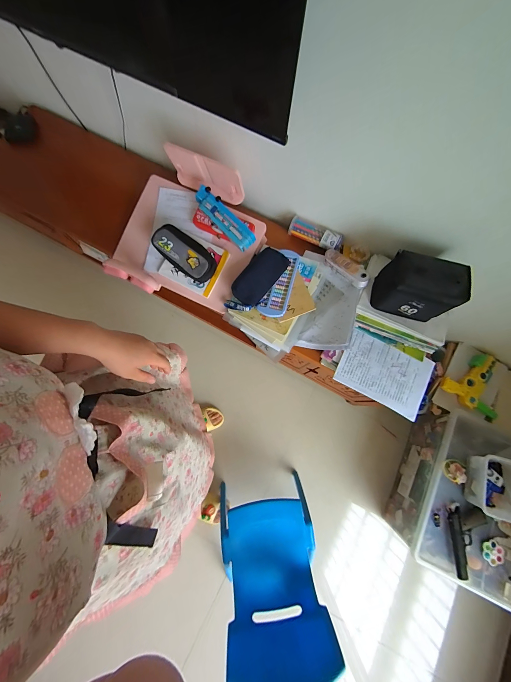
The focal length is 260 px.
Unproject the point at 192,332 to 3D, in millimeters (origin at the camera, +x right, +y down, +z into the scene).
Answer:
(-337, -43, 1395)

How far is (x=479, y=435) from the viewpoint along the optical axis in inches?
41.47

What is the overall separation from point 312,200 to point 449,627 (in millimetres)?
2266

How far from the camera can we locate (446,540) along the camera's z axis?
922 mm

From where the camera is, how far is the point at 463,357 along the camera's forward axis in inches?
43.87

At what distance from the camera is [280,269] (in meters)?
0.88

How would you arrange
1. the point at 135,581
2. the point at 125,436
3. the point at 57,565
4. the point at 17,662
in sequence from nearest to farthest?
the point at 17,662 → the point at 57,565 → the point at 125,436 → the point at 135,581

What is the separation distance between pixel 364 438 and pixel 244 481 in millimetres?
631

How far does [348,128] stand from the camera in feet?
2.66

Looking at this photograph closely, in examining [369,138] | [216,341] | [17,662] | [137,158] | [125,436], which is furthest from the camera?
[216,341]

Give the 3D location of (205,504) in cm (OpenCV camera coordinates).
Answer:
(-20.3, 66.5, 107.3)

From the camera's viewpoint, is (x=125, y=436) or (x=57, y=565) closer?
(x=57, y=565)

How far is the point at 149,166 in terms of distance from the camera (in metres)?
1.06

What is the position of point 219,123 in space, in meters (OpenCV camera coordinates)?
(-0.088, -0.530, 0.640)

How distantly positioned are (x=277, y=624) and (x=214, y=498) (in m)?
0.44

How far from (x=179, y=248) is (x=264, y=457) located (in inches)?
38.77

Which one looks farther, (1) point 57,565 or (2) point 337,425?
(2) point 337,425

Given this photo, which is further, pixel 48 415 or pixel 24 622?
pixel 48 415

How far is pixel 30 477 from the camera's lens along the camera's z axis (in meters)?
0.19

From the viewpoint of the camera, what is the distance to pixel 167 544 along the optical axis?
543 millimetres

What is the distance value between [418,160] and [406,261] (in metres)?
0.39

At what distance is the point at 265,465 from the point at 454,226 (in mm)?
1194

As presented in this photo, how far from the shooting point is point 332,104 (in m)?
0.77
